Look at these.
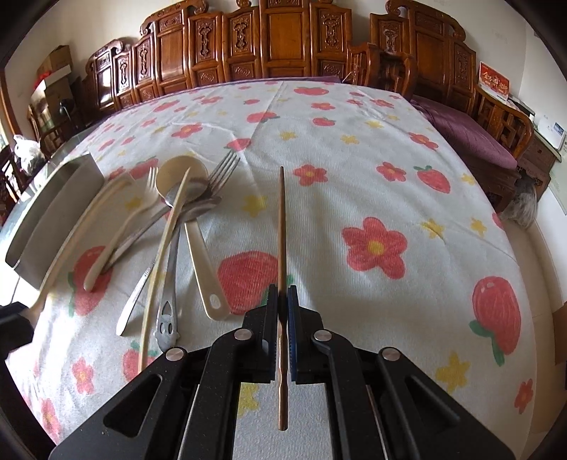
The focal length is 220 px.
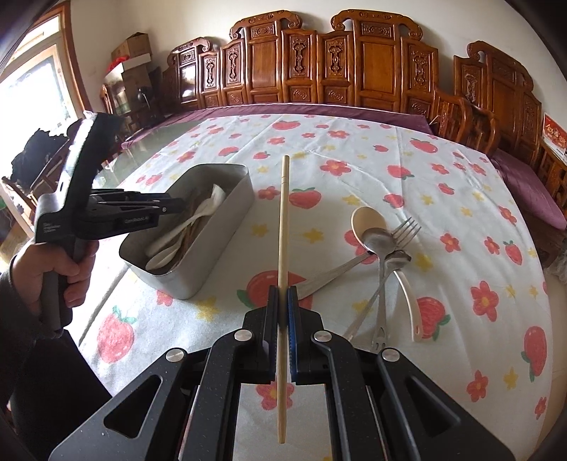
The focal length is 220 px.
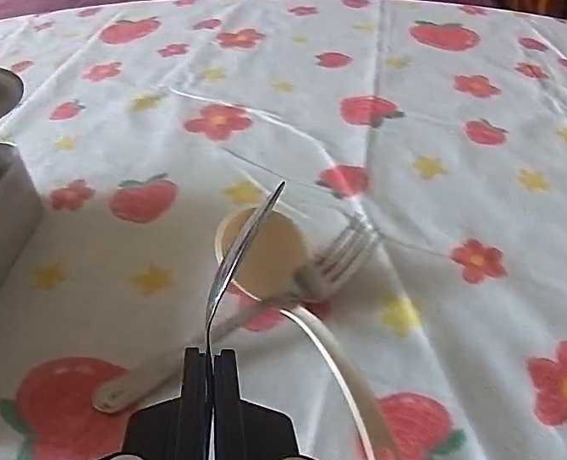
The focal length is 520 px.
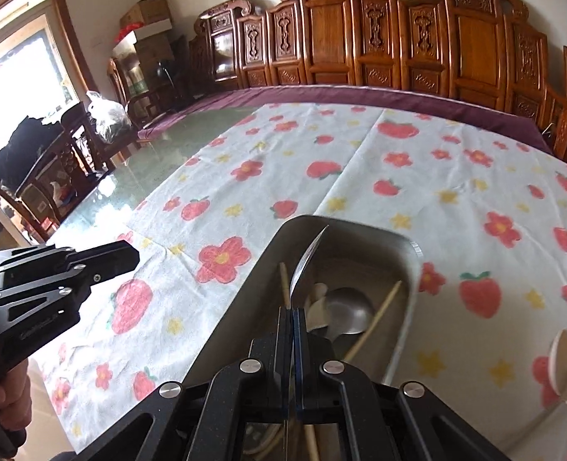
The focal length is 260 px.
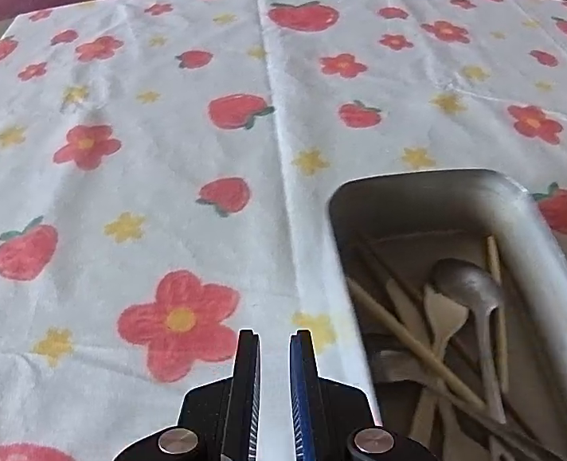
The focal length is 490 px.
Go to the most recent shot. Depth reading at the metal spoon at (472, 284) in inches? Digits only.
10.7
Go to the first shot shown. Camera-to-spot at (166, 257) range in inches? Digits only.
6.2
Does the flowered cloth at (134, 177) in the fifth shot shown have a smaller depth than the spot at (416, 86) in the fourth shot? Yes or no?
yes
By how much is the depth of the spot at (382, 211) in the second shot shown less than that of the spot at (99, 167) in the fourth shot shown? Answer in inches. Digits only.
32.1
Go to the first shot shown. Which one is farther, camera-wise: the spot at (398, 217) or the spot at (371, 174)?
spot at (371, 174)
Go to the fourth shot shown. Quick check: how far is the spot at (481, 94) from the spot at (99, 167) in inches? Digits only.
74.1
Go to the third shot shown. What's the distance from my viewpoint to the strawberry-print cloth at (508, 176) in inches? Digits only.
14.1
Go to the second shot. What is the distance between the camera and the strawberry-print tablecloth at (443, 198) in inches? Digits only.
11.8
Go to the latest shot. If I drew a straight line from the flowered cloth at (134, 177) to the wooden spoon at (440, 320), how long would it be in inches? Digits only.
9.1
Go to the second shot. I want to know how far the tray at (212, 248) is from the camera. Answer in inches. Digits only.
10.0
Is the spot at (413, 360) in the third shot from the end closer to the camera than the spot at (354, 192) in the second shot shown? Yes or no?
yes
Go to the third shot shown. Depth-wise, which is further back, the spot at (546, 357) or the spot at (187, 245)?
spot at (187, 245)
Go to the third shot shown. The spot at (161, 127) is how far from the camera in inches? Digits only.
16.9
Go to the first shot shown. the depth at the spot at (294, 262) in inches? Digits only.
6.0
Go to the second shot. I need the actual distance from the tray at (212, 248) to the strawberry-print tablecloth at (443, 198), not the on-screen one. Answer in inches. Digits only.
14.7
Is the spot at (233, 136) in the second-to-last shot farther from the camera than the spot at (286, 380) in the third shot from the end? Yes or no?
yes
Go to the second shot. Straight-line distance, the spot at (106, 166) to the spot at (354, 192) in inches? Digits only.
37.7
